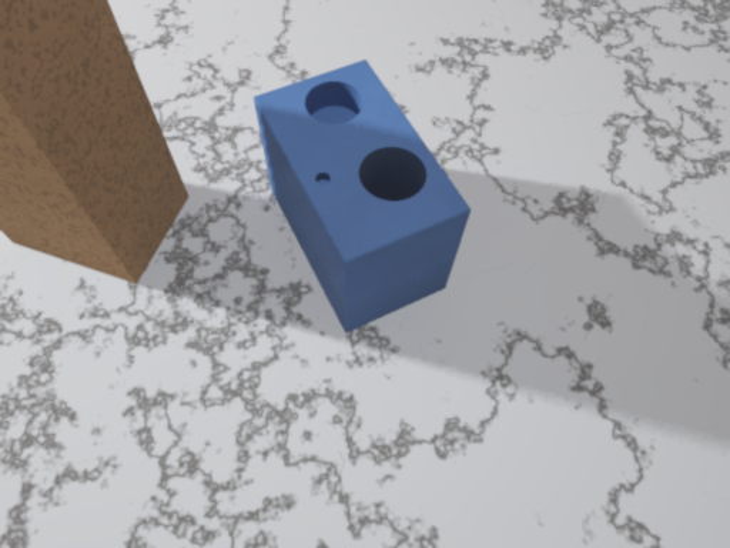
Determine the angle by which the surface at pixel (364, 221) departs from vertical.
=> approx. 90°
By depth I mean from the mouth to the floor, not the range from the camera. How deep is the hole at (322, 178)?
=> approx. 0.2 inches
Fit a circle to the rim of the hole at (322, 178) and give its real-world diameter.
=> approx. 0.2 inches
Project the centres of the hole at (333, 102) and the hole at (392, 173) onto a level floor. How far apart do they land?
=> approx. 1.7 inches
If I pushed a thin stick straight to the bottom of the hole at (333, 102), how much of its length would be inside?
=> approx. 0.6 inches
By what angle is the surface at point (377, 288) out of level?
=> approx. 90°
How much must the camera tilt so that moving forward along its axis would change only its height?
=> approx. 28°
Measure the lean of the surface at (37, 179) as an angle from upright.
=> approx. 0°
